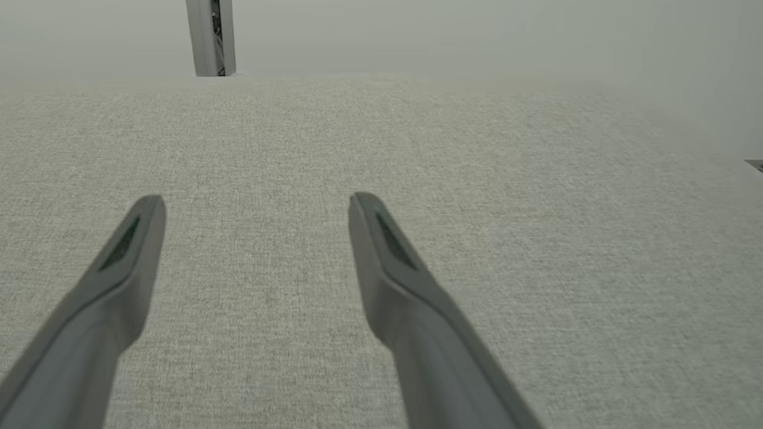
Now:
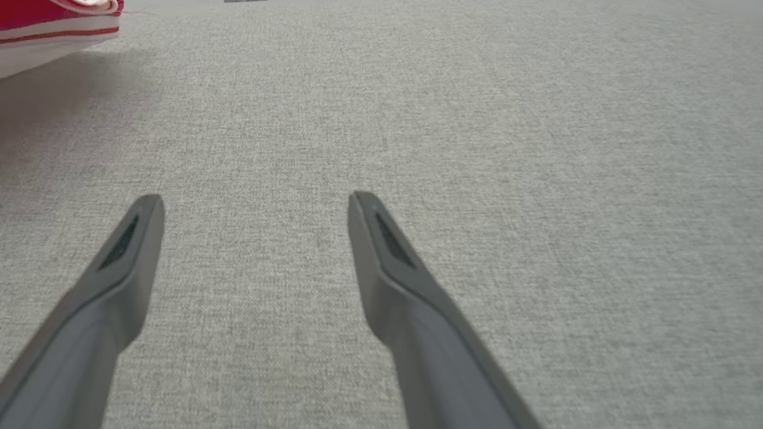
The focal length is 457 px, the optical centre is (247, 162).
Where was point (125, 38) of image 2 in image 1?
[104, 109]
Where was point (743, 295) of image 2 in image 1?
[604, 344]
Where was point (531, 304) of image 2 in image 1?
hidden
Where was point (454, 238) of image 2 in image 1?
hidden
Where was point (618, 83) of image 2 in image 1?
[521, 165]
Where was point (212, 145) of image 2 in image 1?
[180, 213]
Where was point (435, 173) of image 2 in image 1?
hidden
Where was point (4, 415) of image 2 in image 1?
on the gripper
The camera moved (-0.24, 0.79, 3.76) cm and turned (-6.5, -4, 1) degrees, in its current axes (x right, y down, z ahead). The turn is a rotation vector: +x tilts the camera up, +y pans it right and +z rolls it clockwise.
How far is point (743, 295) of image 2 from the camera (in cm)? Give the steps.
Same point in image 1: (604, 344)
Lens distortion: too large to triangulate
Depth ≈ 14.0 cm
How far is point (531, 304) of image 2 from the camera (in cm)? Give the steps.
Same point in image 1: hidden, so can't triangulate
Depth ≈ 14.4 cm
